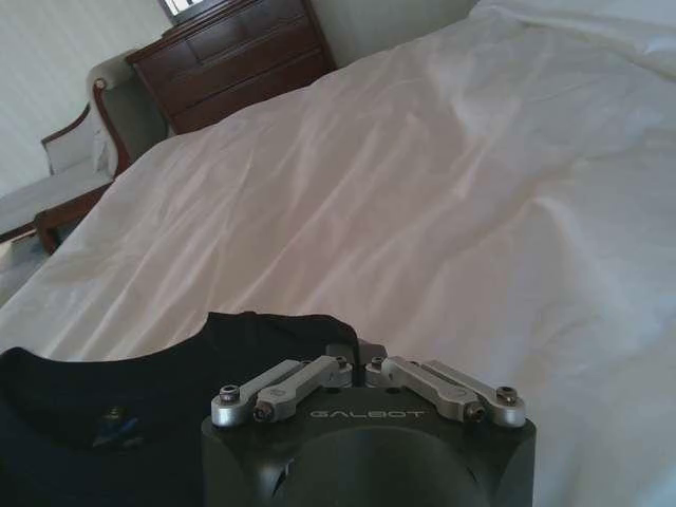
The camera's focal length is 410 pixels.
> Could you tell me how far apart the point at column 47, row 321 and the point at column 499, row 312 really are?
A) 1254mm
B) 2467mm
C) 4854mm
D) 637mm
D)
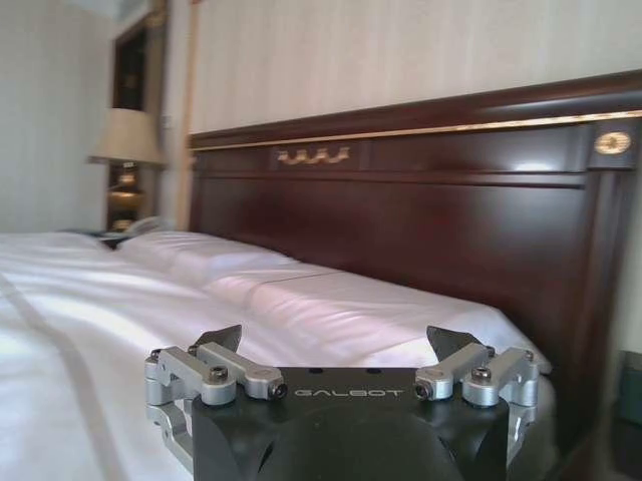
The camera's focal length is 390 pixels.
> Could you tell me how far apart the point at column 508, row 341 and the point at column 231, row 265 really are?
A) 470mm
B) 256mm
C) 866mm
D) 1594mm
C)
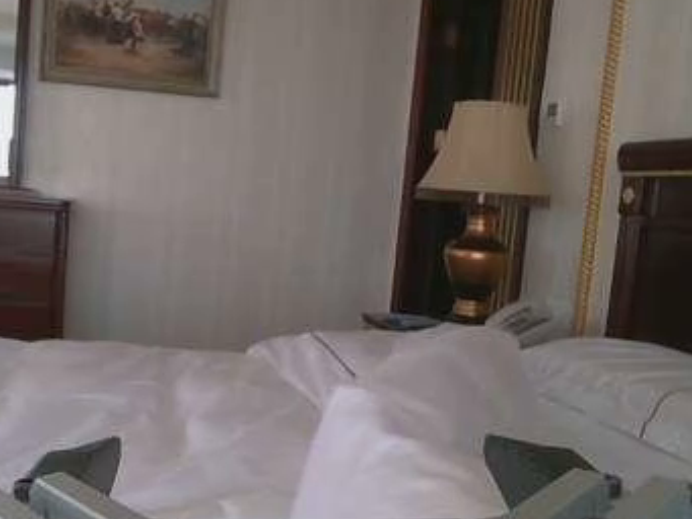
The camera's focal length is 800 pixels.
> Could you tell me how far apart the point at column 427, row 232 and the point at column 668, row 297 really are?
A) 1757mm
B) 1178mm
C) 790mm
A)
